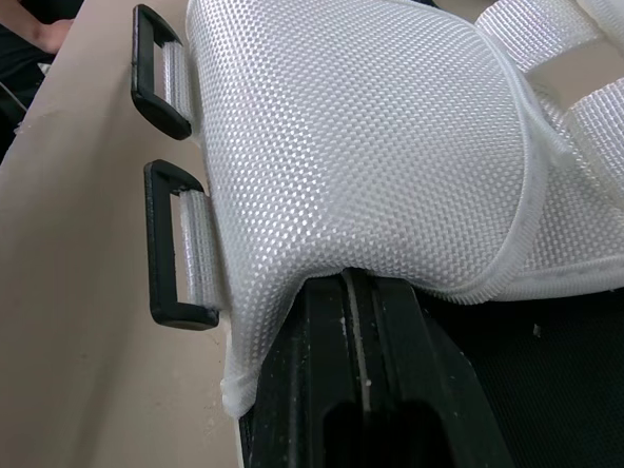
Question: camera to point x=534, y=249 distance pls
(in cm) Round it.
Answer: 10

Question: Find the real distance, not the image one, between point x=184, y=228 and point x=534, y=249. (in cm) Round it.
Answer: 8

Question: Between point x=239, y=188 and point x=558, y=201, which is further from where the shot was taken?
Answer: point x=558, y=201

